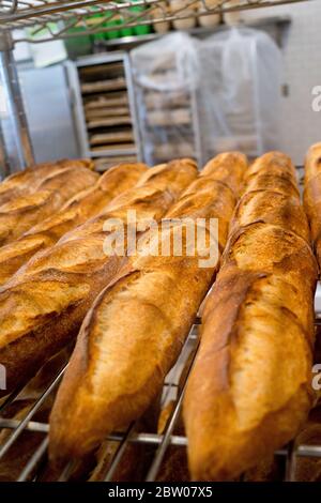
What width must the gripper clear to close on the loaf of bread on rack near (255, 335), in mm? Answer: Maybe 85 mm.
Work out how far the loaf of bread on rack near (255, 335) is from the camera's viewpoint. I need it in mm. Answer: Depth: 565 mm.
